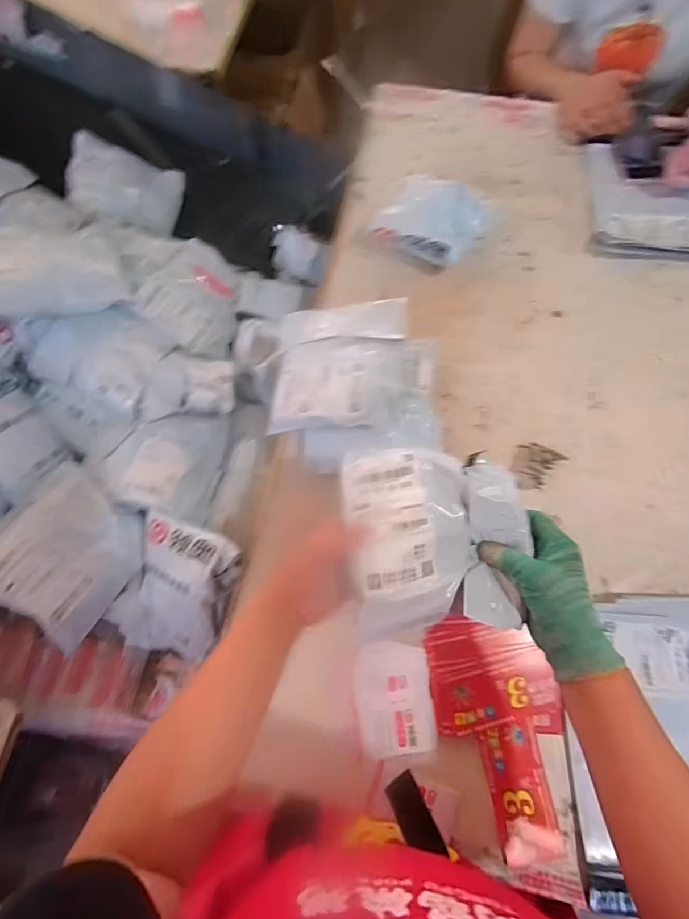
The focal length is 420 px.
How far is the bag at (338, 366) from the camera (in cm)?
58.3
